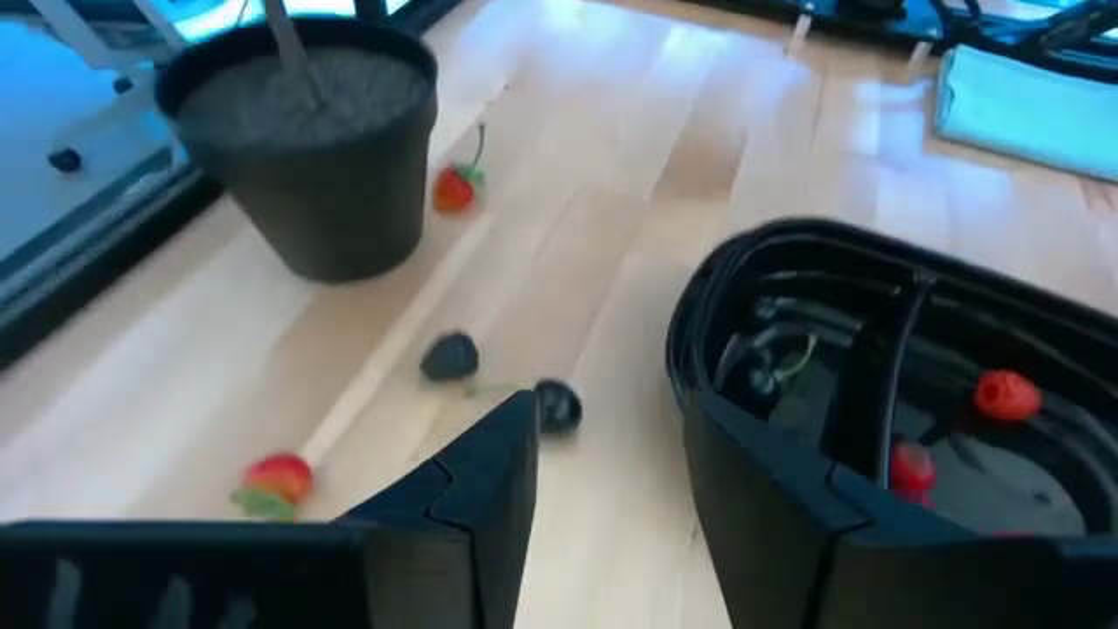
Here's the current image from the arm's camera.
closest between the strawberry at (x=460, y=180) and the black plant pot - The black plant pot
viewer distance to the red berry at (x=1007, y=395) - 10.3 inches
the dark cherry at (x=448, y=366) z distance from camera - 10.3 inches
width of the dark cherry at (x=448, y=366) - 1.0 inches
